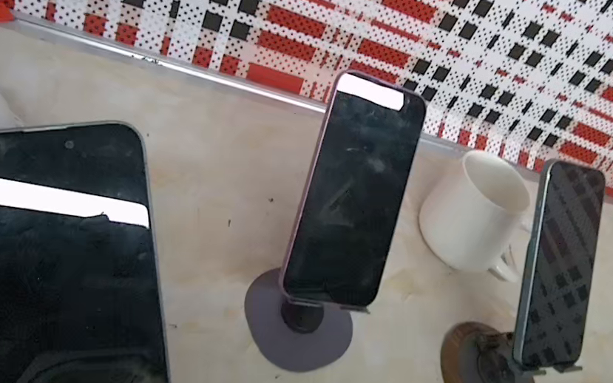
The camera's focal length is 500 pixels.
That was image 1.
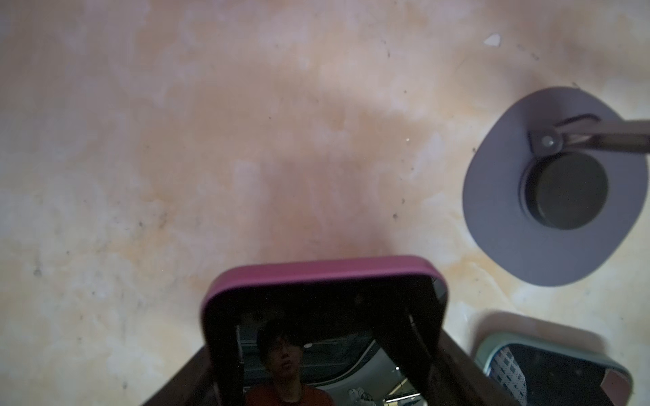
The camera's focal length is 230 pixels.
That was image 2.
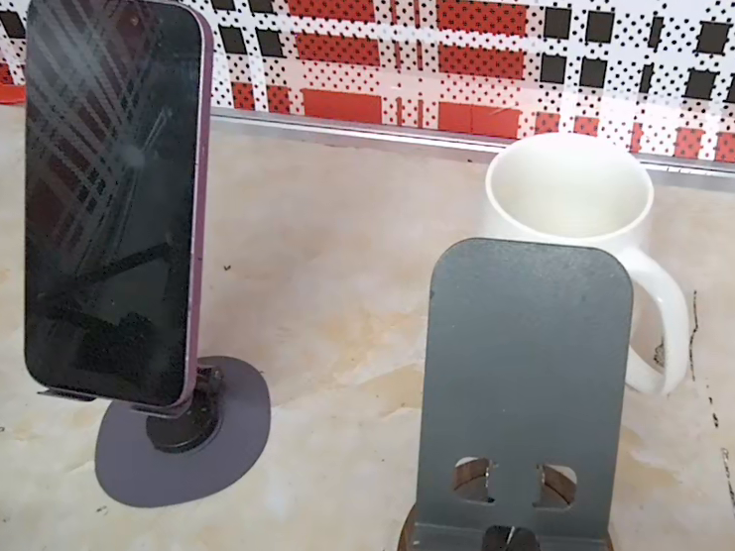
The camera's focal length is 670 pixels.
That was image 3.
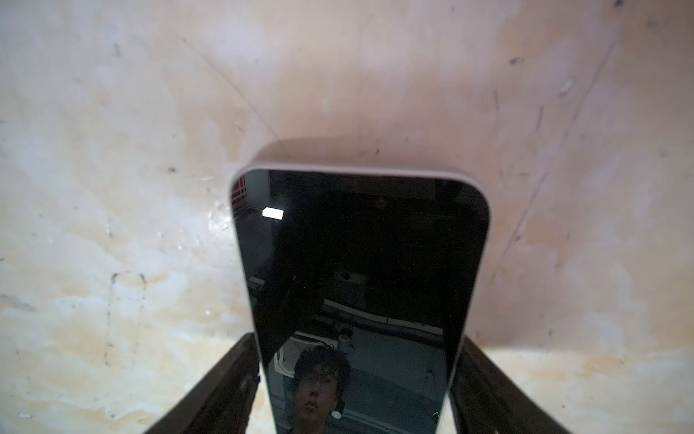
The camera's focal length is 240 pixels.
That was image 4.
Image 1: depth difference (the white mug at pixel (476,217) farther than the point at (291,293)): 0.109 meters
